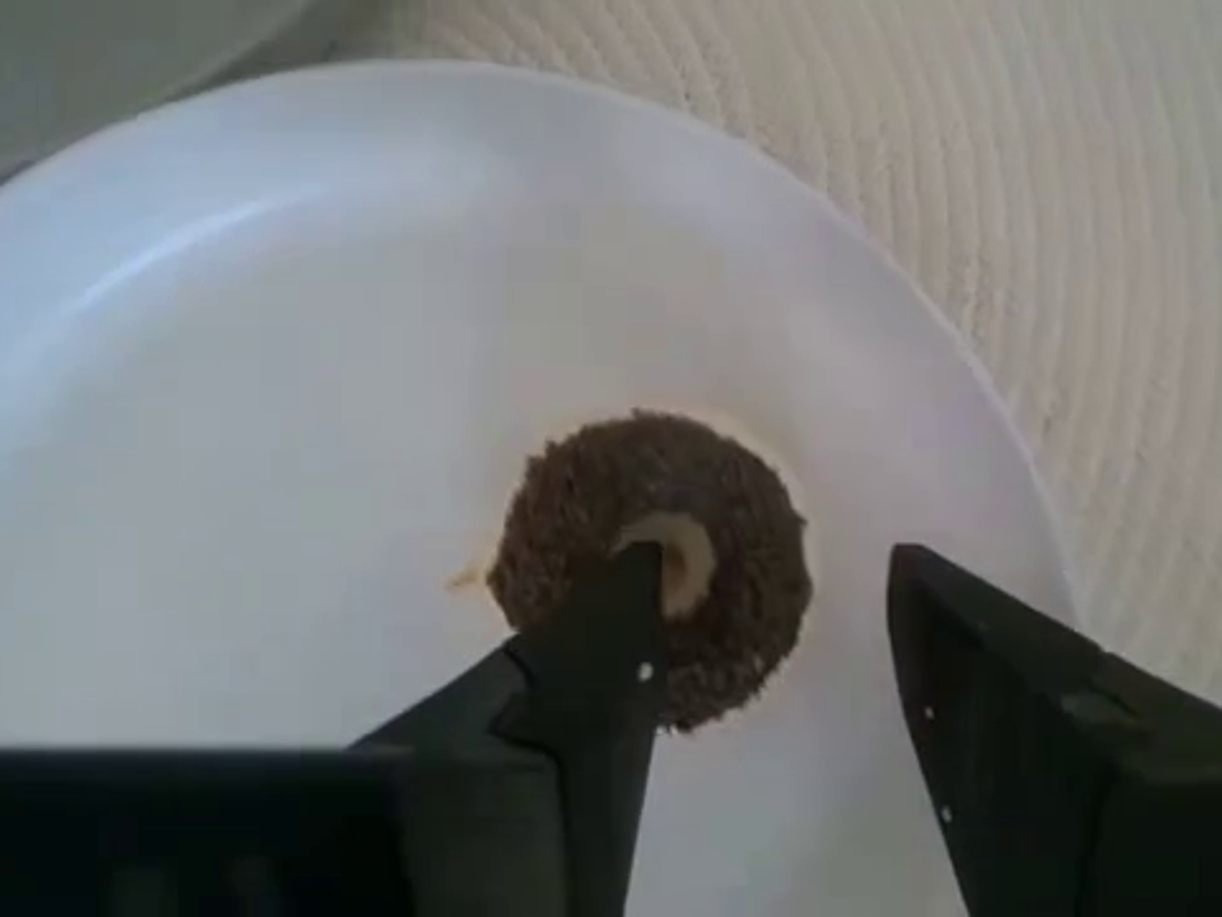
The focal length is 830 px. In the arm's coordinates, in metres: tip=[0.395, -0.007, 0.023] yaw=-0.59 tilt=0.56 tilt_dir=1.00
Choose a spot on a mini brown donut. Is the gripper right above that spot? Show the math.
Mini brown donut: pixel (642, 475)
Spot straight below the gripper: (779, 595)
Gap right in the image ≈ -0.020 m
Gap up in the image ≈ 0.017 m
Image right, in the arm's axes = (cos(yaw), sin(yaw)) = (cos(-0.59), sin(-0.59)) = (0.831, -0.556)
Image up, in the arm's axes = (-sin(yaw), cos(yaw)) = (0.556, 0.831)
Move = gap right × image right + gap up × image up = -0.020 × (0.831, -0.556) + 0.017 × (0.556, 0.831) = (-0.007, 0.025) m
New position = tip + move = (0.395, -0.007) + (-0.007, 0.025) = (0.388, 0.018) m
Distance to move = √((-0.007)² + 0.025²) = 0.026 m
Lined up (within 0.02 m)? 0.026 ≥ 0.02, so no
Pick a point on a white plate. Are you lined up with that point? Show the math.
White plate: pixel (258, 329)
Spot straight below the gripper: (779, 595)
Gap right in the image ≈ -0.087 m
Gap up in the image ≈ 0.044 m
Image right, in the arm's axes = (cos(yaw), sin(yaw)) = (cos(-0.59), sin(-0.59)) = (0.831, -0.556)
Image up, in the arm's axes = (-sin(yaw), cos(yaw)) = (0.556, 0.831)
Move = gap right × image right + gap up × image up = -0.087 × (0.831, -0.556) + 0.044 × (0.556, 0.831) = (-0.048, 0.085) m
New position = tip + move = (0.395, -0.007) + (-0.048, 0.085) = (0.347, 0.078) m
Distance to move = √((-0.048)² + 0.085²) = 0.098 m
Lined up (within 0.02 m)? 0.098 ≥ 0.02, so no
